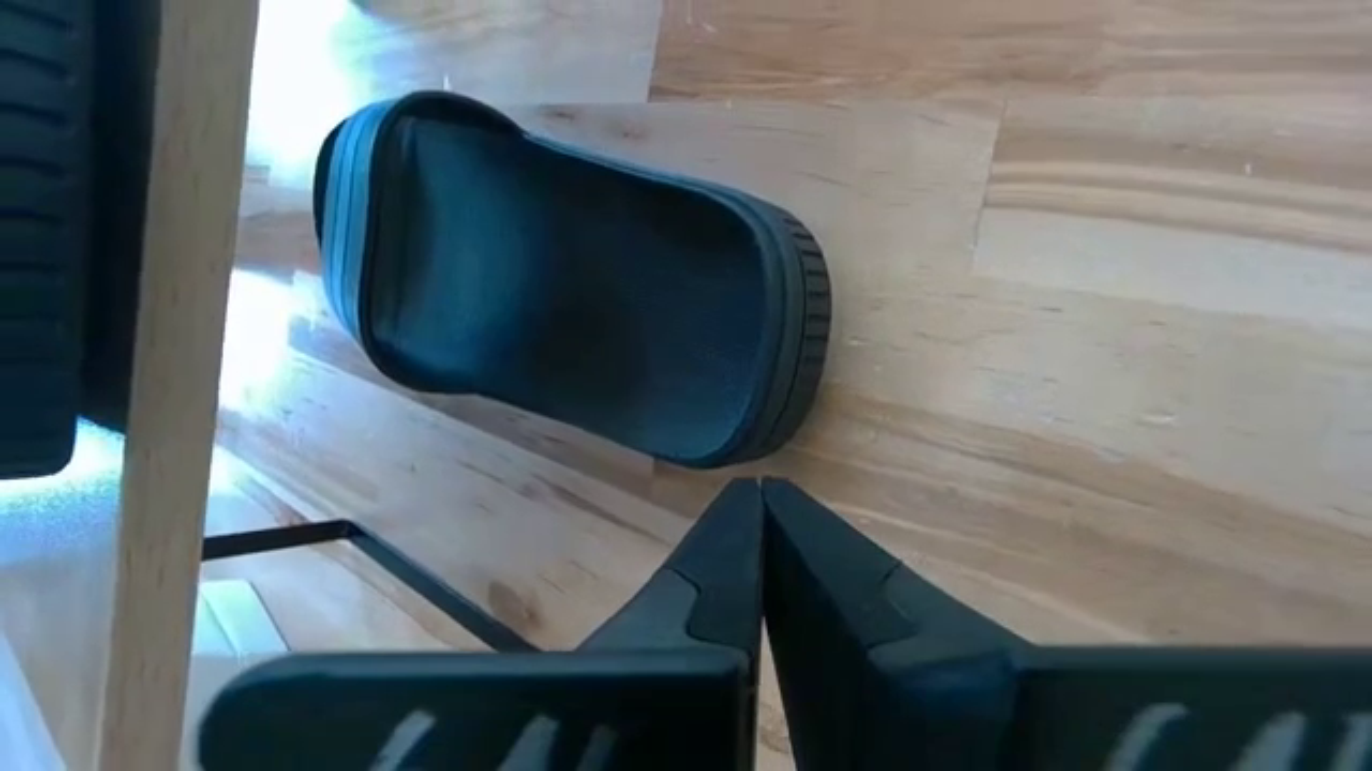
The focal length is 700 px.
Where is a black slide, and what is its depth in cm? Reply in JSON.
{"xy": [564, 281], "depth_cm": 22.6}
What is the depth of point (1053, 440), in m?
0.162
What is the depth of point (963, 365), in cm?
17.5
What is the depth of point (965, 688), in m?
0.041
